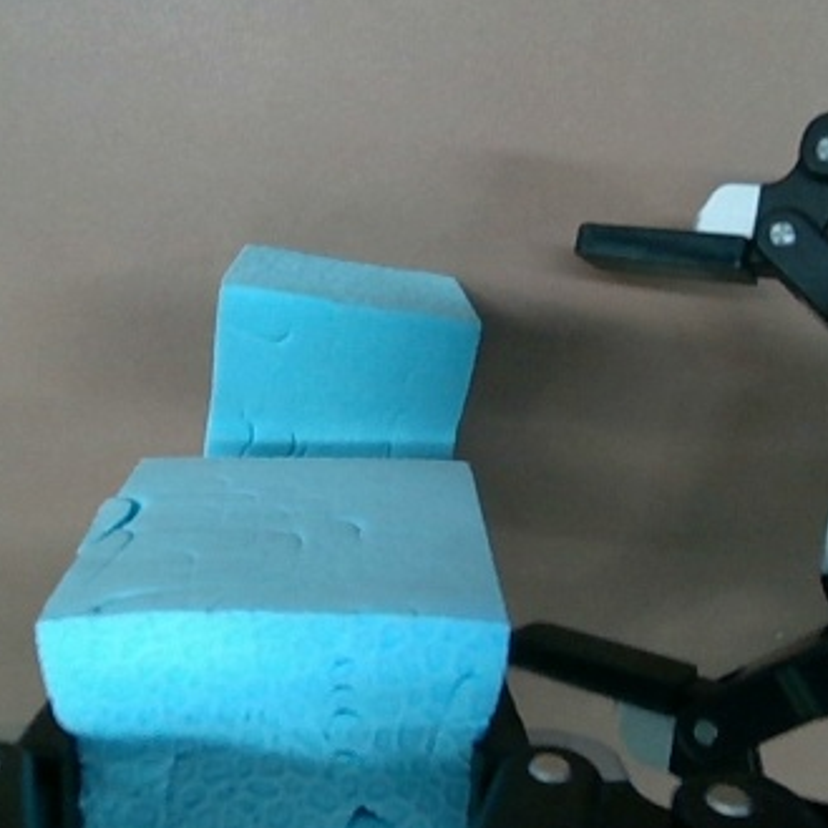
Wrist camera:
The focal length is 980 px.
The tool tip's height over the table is 121 millimeters.
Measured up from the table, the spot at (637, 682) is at 87 millimeters.
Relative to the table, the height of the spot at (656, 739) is 90 millimeters.
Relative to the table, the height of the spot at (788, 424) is 0 millimeters.
